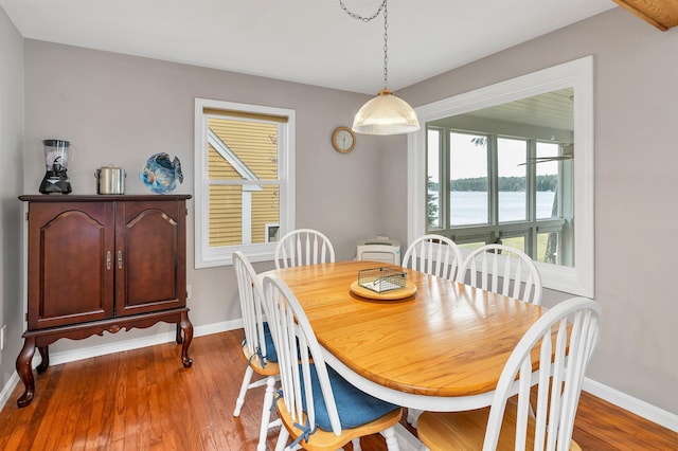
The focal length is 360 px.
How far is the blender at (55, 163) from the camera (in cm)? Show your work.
Edges: (55, 139), (55, 194)
True size ≈ 38.3 cm
Size in pixels = 194 − 139 = 55 px
Depth = focal length × true size / size in pixels = 360 × 38.3 / 55 = 250.7 cm
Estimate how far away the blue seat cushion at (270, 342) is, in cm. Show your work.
Edges: (266, 321), (271, 362)
True size ≈ 20.6 cm
Size in pixels = √((271 − 266)² + (362 − 321)²) = 41 px
Depth = focal length × true size / size in pixels = 360 × 20.6 / 41 = 180.9 cm
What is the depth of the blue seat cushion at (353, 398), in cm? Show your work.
Edges: (298, 366), (383, 416)
True size ≈ 36.6 cm
Size in pixels = √((383 − 298)² + (416 − 366)²) = 99 px
Depth = focal length × true size / size in pixels = 360 × 36.6 / 99 = 133.1 cm
